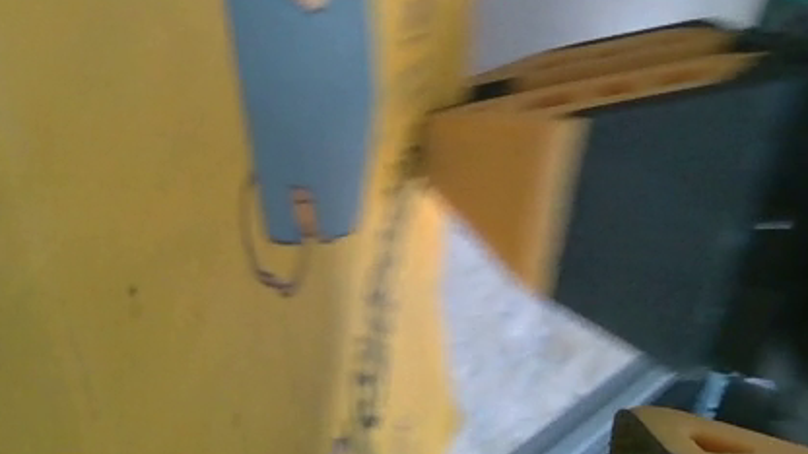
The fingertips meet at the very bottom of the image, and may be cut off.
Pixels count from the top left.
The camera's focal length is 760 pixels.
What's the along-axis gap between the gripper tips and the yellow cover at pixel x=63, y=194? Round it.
3 cm
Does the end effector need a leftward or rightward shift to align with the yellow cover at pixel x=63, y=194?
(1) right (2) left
(2)
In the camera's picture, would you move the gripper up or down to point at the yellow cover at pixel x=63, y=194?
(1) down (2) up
(2)
